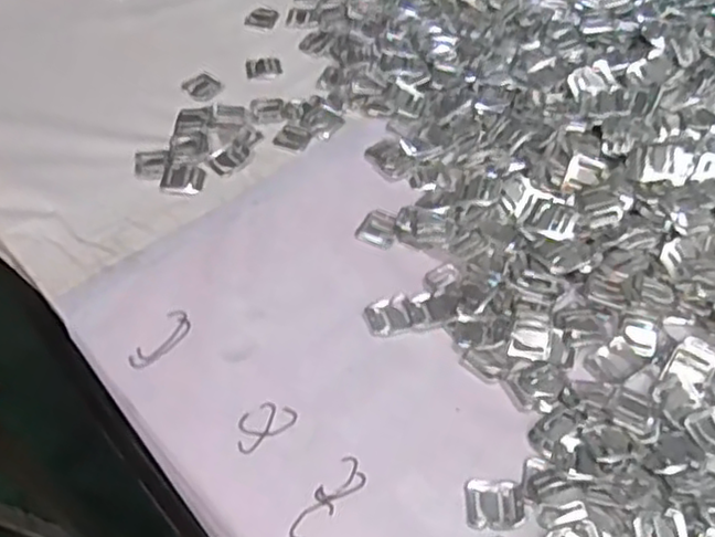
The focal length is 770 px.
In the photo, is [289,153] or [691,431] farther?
[289,153]

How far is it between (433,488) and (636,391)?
15.6 cm

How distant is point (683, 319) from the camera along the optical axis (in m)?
0.56

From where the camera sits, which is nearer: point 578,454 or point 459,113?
point 578,454

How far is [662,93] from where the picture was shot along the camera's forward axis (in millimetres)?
624

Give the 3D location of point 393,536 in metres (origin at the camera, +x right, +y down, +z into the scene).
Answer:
(0.022, 0.165, 0.465)

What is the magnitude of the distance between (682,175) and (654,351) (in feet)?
0.44

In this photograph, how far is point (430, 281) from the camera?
22.95 inches

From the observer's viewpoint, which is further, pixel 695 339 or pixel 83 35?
pixel 83 35

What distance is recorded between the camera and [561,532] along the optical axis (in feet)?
1.50

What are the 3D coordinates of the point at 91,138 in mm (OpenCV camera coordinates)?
(-240, -116, 692)

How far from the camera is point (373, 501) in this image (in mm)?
479

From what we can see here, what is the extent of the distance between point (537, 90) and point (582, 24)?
88mm

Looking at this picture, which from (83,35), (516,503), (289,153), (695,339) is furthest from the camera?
(83,35)

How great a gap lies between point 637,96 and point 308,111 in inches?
11.10

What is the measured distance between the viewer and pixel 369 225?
61.8 cm

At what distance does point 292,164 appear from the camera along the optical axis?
2.210ft

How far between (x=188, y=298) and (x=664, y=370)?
0.34m

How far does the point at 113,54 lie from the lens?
78.3cm

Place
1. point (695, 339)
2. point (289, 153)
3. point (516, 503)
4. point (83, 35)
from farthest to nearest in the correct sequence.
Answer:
point (83, 35)
point (289, 153)
point (695, 339)
point (516, 503)

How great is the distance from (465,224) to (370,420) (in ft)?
0.60

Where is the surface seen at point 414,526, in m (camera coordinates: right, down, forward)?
(0.035, 0.160, 0.468)

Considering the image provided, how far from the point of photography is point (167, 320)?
56.8 cm
